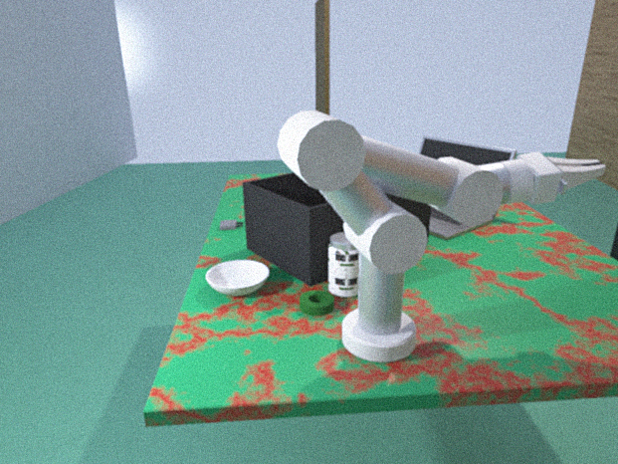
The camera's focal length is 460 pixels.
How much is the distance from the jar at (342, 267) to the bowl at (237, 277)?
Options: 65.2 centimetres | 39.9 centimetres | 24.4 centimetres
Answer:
24.4 centimetres
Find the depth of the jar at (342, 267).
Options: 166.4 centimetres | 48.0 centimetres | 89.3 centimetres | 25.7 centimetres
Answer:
89.3 centimetres
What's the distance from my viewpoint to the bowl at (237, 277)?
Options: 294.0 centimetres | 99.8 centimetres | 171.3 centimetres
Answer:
99.8 centimetres
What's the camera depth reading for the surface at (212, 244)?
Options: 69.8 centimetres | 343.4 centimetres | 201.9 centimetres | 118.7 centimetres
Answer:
118.7 centimetres
